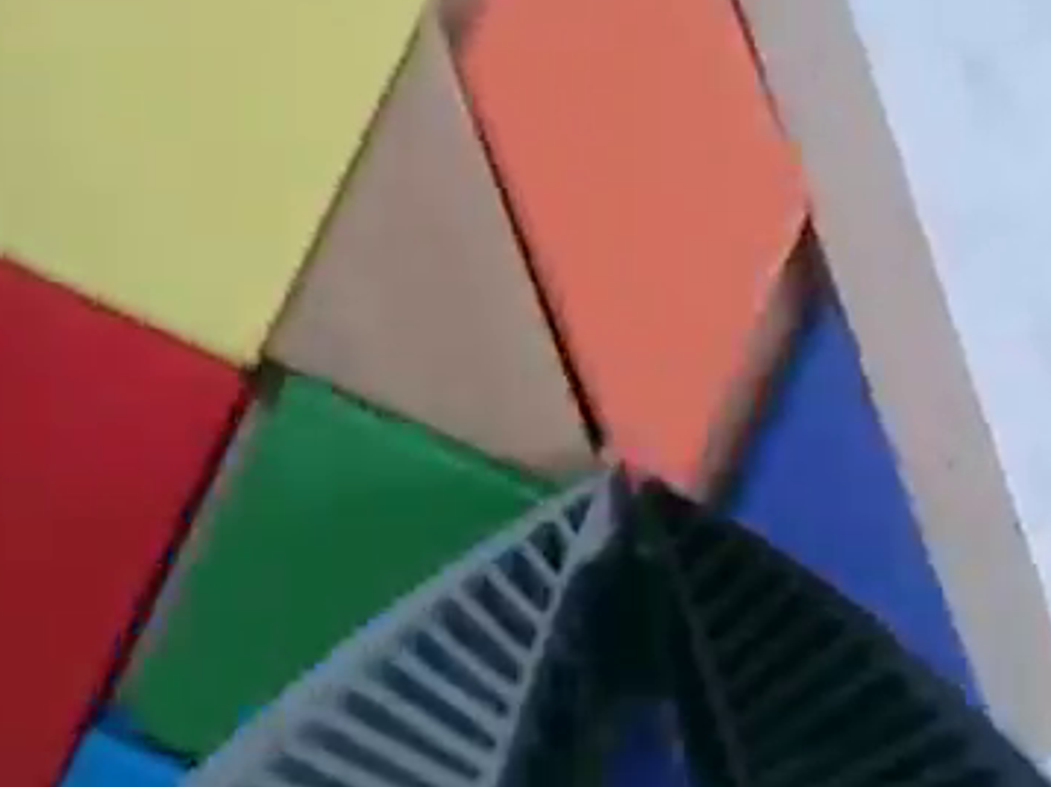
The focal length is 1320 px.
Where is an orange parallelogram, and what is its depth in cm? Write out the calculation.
Location: (623, 107)
Edges: (490, 156), (751, 59)
Apparent size = √((751 − 490)² + (156 − 59)²) = 278 px
True size ≈ 2.5 cm
Depth = focal length × true size / apparent size = 1320 × 2.5 / 278 = 11.9 cm
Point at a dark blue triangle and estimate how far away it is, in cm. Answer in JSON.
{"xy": [841, 503], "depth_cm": 12.7}
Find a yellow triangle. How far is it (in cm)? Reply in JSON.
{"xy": [183, 19], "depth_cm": 11.6}
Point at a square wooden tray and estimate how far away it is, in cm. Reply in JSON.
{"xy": [782, 19], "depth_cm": 12.1}
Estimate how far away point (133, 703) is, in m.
0.122
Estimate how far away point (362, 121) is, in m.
0.118
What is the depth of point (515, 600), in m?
0.103
